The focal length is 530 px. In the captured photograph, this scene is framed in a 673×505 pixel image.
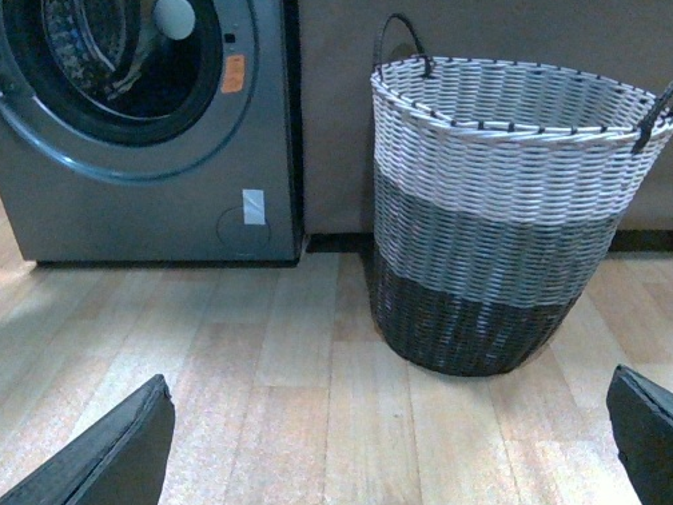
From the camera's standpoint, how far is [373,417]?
2.633ft

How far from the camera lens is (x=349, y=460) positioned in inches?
28.83

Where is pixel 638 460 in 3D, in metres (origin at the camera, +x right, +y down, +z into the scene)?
(0.052, 0.036, 0.091)

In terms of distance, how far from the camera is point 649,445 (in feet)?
0.288

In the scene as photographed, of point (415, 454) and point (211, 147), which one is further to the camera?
point (211, 147)

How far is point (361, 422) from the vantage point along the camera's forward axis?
2.598ft

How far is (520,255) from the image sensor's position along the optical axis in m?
0.725

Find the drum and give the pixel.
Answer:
(63, 4)

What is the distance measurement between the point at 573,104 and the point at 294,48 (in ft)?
1.598

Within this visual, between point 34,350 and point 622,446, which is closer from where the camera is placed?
point 622,446

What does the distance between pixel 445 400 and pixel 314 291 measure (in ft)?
1.197

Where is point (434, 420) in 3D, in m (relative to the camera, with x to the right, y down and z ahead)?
(0.148, 0.253, 0.794)

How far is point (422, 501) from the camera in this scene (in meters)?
0.673

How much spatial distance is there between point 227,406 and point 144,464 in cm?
77.0

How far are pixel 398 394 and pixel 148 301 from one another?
53.3 cm

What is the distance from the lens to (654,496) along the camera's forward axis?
87 mm

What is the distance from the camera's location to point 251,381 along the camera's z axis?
0.865 meters

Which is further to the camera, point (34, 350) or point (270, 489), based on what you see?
point (34, 350)
